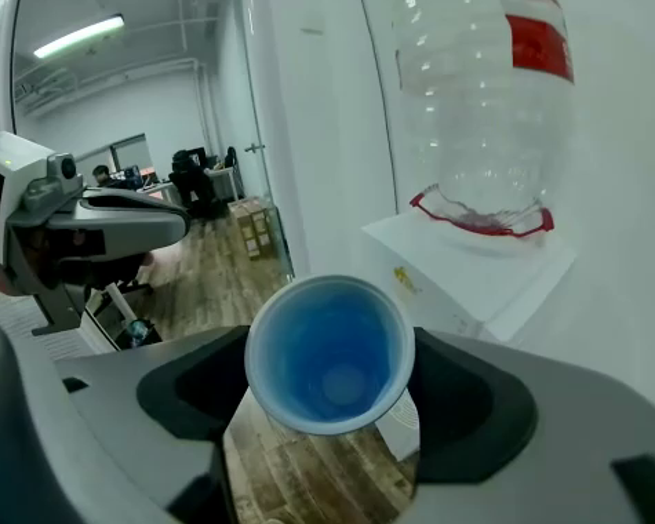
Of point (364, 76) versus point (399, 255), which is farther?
point (364, 76)

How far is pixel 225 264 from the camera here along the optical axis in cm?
195.5

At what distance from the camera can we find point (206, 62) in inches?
91.33

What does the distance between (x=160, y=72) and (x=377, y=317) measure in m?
4.75

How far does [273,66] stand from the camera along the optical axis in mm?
488

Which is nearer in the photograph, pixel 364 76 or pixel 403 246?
pixel 403 246

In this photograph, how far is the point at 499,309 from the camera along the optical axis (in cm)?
18.1

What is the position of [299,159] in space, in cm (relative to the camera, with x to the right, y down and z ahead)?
(-10.1, -36.8, 68.5)

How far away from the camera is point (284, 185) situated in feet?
2.33

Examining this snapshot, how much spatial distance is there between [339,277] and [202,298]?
178.3 centimetres

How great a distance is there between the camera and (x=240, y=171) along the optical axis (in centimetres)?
320.8

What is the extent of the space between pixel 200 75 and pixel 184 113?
0.77 metres

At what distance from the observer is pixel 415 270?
0.26 m

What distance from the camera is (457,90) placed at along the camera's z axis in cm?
15.6

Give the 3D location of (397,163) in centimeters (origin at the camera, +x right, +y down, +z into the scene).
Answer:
(20.7, -28.2, 54.1)

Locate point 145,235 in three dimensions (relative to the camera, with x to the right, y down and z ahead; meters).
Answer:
(-0.129, -0.014, 0.119)

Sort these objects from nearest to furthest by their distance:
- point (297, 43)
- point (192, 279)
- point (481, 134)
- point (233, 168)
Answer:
point (481, 134)
point (297, 43)
point (192, 279)
point (233, 168)

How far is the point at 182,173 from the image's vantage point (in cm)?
245.9

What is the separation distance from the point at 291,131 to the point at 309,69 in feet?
0.79

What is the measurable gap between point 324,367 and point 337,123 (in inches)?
31.93

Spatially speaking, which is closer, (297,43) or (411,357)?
(411,357)

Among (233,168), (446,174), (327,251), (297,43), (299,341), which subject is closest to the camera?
(299,341)

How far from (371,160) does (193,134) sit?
3949 mm
